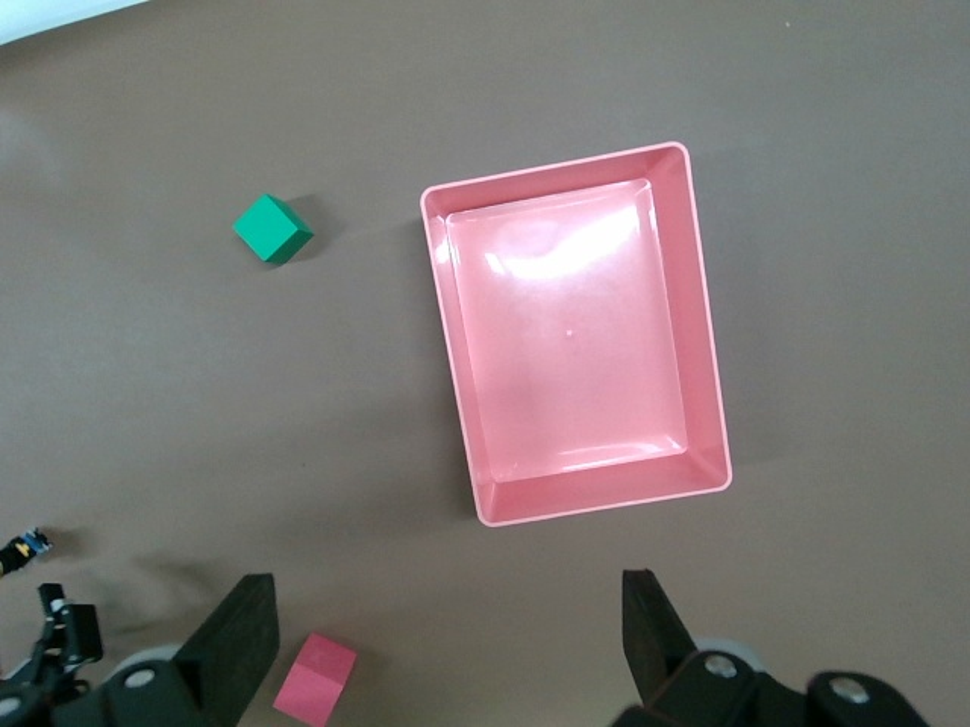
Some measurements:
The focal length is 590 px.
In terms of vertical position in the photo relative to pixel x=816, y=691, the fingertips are further up.
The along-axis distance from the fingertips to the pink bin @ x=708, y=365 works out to 37.8cm.
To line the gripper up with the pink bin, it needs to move 21.7cm to the right.
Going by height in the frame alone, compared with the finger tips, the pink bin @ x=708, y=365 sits higher.
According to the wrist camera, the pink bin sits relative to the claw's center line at 1.6cm up.
